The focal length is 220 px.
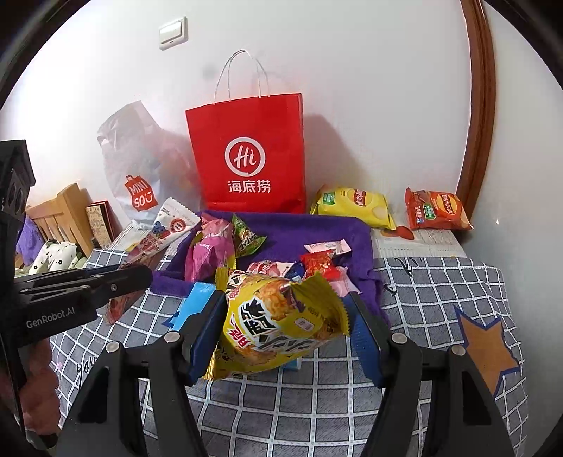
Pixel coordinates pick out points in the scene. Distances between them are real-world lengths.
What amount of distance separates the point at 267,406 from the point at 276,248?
0.911ft

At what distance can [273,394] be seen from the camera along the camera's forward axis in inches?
8.11

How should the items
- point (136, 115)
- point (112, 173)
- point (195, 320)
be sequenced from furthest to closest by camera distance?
1. point (112, 173)
2. point (136, 115)
3. point (195, 320)

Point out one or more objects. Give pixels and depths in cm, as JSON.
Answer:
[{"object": "yellow chip bag", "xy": [355, 204], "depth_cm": 45.8}, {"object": "yellow puffed snack bag", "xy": [278, 323], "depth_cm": 8.6}, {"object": "orange chip bag", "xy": [436, 207], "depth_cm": 44.2}]

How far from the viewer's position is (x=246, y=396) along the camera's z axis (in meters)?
0.204

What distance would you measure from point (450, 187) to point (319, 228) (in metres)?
0.434

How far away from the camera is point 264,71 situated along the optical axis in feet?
1.261

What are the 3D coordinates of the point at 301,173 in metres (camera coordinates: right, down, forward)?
(0.029, -0.128, 0.405)

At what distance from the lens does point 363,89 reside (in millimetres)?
386

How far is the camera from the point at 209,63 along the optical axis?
1.213 ft

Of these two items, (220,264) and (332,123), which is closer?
(220,264)

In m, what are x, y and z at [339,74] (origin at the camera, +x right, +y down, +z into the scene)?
(0.119, -0.371, 0.373)

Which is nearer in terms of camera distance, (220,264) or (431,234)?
(220,264)

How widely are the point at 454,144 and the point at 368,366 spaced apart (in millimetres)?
625

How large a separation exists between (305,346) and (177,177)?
466mm

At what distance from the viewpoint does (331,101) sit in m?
0.417

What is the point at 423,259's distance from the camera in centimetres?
35.1

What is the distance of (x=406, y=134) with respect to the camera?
1.419ft
